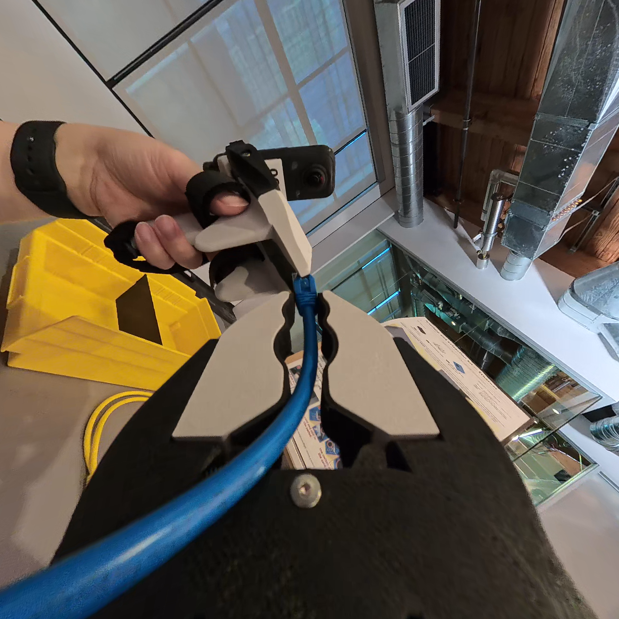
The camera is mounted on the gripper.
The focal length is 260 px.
Tell me the distance between the camera and the point at (604,94). No need to be exact. Tell me briefly.

4ft.

Report the depth value at the point at (600,273). No need to be exact. Tell me briefly.

6ft or so.

camera to the point at (600,393) distance pls
No need to be exact. Tell me briefly.

7ft, roughly.

How far is the point at (173,1) from where the picture was taken? No need to be exact. Tell me briefly.

Roughly 6ft from the viewpoint.

Using depth, how far is the point at (54,178) from the point at (604,94)? No need to be exact. Tell me briefly.

roughly 7ft

What's the distance between the point at (600,273) and the point at (75,247)? No need to be exact. Tell me briefly.

Best guess: 10ft.

From the camera's point of view, is the point at (59,296) or the point at (54,178) farther away? Answer in a sentence.

The point at (59,296) is the more distant one.

